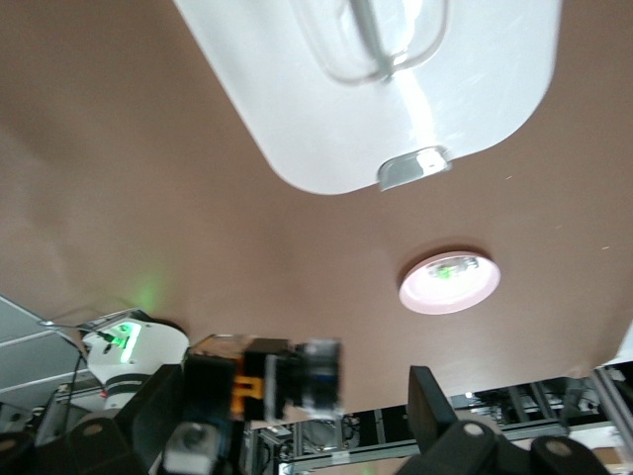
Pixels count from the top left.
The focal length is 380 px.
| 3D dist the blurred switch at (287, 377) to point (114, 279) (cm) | 63 |
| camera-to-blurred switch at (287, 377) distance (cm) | 16 |
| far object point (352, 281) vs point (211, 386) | point (352, 281) |
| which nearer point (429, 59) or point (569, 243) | point (429, 59) |
